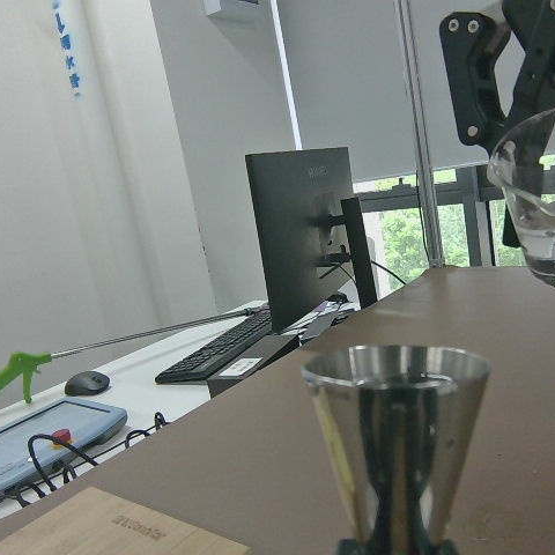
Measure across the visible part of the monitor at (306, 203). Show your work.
True span ≈ 31.0 cm
Edges: (298, 151), (322, 299)
Span in pixels = √((322 - 298)² + (299 - 151)²) = 150 px
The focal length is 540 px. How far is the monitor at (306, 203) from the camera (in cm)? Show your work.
Depth = focal length · true span / span in pixels = 540 · 31.0 / 150 = 111.6 cm
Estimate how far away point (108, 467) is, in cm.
63.9
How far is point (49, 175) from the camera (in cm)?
255.7
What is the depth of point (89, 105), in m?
2.37
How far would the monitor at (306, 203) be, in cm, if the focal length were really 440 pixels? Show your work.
Depth = focal length · true span / span in pixels = 440 · 31.0 / 150 = 90.9 cm
